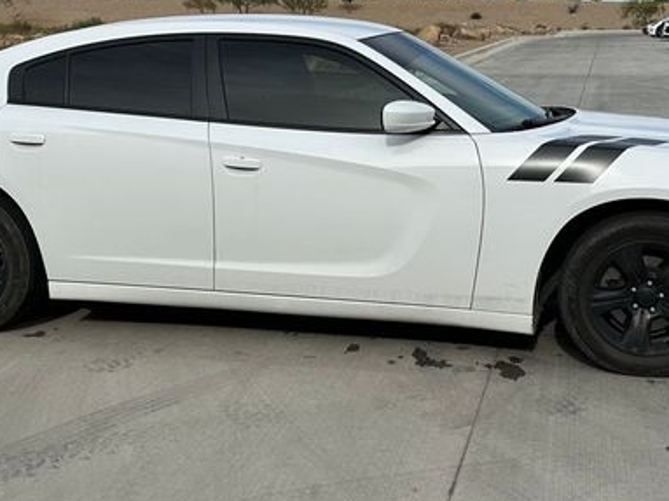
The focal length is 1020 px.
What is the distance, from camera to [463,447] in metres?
3.99

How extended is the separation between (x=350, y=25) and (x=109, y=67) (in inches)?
49.4

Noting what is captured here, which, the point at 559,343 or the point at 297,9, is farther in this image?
the point at 297,9

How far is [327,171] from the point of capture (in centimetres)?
473

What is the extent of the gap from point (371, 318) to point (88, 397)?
1361 millimetres

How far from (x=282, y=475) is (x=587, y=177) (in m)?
1.92

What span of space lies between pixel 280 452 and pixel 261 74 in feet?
6.36

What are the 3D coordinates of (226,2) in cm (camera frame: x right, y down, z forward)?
(-714, -1634, 6724)

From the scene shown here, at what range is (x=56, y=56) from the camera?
5.20 m

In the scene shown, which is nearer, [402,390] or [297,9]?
[402,390]

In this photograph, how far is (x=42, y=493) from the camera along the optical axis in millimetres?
3638

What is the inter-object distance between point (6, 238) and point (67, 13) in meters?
68.0

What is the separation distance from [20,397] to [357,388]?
58.9 inches

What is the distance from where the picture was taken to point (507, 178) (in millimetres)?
4585

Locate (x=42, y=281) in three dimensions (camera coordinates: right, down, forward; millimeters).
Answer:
(-1532, 165, 5363)

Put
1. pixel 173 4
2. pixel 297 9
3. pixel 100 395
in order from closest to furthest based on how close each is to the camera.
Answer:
pixel 100 395
pixel 297 9
pixel 173 4

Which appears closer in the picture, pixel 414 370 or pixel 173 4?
pixel 414 370

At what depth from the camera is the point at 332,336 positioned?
5.30 m

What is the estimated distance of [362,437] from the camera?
408cm

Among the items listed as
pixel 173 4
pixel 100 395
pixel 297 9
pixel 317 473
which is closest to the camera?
pixel 317 473

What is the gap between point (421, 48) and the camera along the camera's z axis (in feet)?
18.1

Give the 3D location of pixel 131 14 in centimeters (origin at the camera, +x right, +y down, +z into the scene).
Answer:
(-1375, -1599, 6920)

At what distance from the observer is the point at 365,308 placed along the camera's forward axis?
4.85 meters
